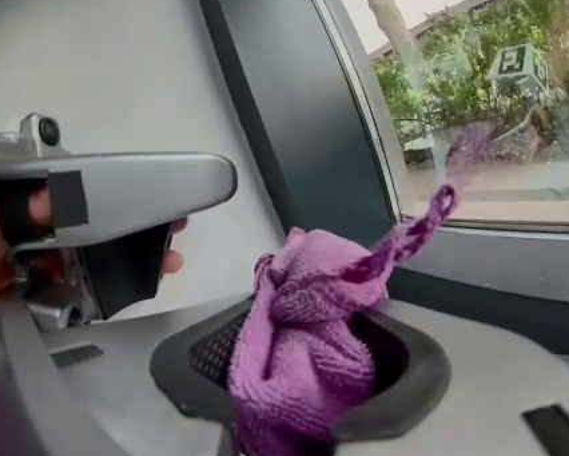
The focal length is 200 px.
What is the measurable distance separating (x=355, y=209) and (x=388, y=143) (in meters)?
0.086

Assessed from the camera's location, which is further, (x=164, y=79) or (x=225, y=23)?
(x=164, y=79)

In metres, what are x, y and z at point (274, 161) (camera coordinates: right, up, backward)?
(-0.008, 0.048, -0.140)

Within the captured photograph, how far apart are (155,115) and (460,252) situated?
0.286 metres

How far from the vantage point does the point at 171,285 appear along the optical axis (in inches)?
6.13

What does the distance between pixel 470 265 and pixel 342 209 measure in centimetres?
12.0

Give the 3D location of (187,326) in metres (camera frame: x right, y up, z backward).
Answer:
(-0.037, -0.039, -0.074)

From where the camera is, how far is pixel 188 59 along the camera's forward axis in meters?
0.132

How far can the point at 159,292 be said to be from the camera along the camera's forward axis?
0.497 feet

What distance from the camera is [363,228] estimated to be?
182 millimetres

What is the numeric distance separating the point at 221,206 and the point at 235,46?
0.411ft

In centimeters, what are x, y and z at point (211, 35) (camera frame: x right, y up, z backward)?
(-7.1, 16.5, -12.6)

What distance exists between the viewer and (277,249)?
0.192 meters

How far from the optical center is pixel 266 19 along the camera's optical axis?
113 mm

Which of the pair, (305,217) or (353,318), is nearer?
(353,318)

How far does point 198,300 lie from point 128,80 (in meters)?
0.189

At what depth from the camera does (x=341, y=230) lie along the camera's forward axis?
6.67 inches

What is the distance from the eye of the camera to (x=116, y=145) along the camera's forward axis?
0.407 feet

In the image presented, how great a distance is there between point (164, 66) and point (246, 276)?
19.6 cm

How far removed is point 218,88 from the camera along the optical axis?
0.483 ft
